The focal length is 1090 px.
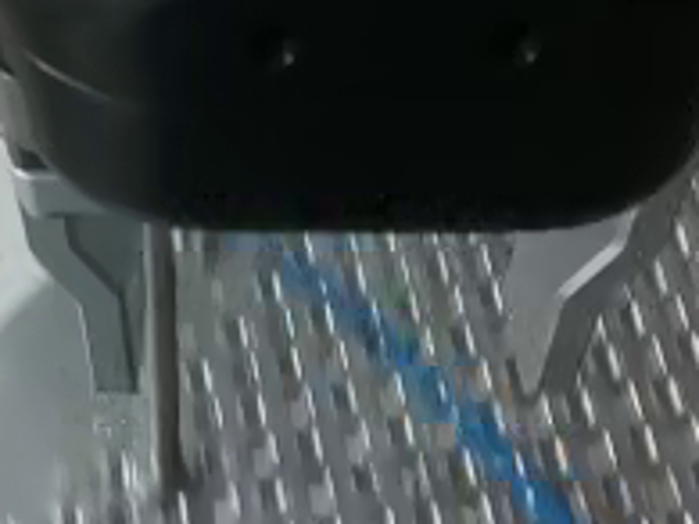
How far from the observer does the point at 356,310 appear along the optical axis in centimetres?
35.1

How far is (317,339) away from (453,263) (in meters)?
0.057

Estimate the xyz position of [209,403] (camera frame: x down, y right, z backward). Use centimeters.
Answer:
(4.3, -4.2, -32.3)

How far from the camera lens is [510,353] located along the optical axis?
1.139 ft

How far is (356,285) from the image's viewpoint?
358mm

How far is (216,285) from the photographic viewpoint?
35.1cm

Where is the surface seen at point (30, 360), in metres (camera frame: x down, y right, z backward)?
(0.030, -0.098, -0.326)

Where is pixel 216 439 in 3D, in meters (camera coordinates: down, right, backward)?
(0.052, -0.039, -0.316)

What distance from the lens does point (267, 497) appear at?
30.6 cm

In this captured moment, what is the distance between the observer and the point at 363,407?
32.9cm

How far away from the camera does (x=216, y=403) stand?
0.323 meters

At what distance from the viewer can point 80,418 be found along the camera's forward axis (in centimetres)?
31.5

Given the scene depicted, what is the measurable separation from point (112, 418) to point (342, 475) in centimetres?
7.0

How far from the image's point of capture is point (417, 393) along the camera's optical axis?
334 millimetres
